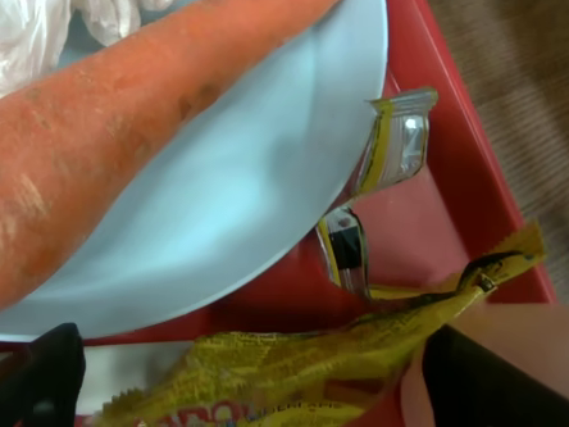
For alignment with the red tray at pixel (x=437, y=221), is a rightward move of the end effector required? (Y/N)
Y
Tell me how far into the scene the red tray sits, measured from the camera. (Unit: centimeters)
About 15.6 cm
